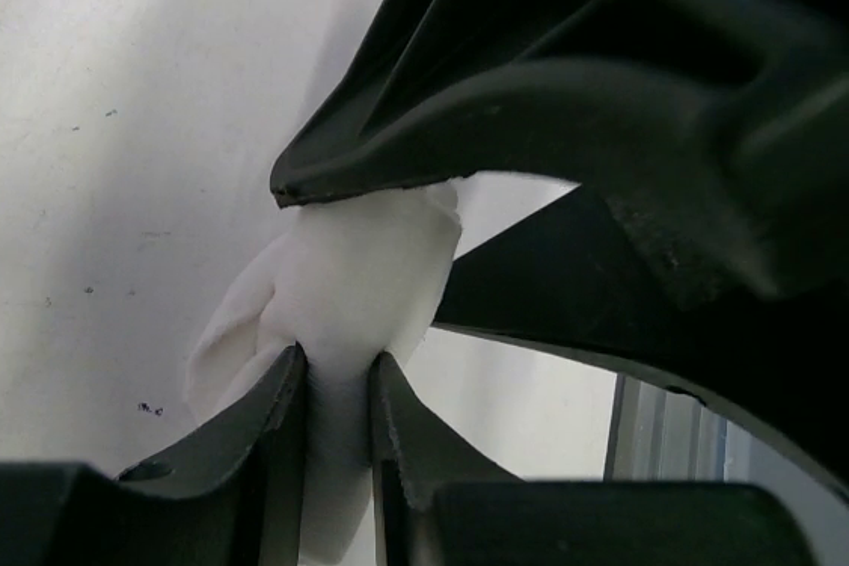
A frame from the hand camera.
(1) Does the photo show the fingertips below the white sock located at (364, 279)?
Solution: Yes.
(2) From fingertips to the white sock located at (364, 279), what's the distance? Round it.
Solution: 1 inch from the fingertips.
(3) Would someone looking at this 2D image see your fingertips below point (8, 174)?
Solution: Yes.
